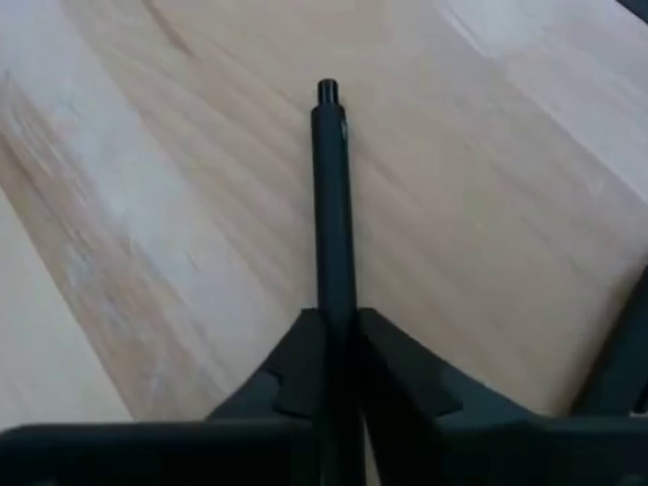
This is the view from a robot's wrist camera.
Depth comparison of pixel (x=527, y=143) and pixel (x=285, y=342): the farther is pixel (x=527, y=143).
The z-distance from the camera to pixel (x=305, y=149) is 0.11 m.
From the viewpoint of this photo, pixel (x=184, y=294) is 0.10 m away.
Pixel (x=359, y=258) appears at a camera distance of 0.10 m.
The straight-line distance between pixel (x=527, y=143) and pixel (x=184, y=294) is 0.09 m.
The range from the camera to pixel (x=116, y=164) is 0.11 m.
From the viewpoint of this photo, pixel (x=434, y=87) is 0.11 m away.
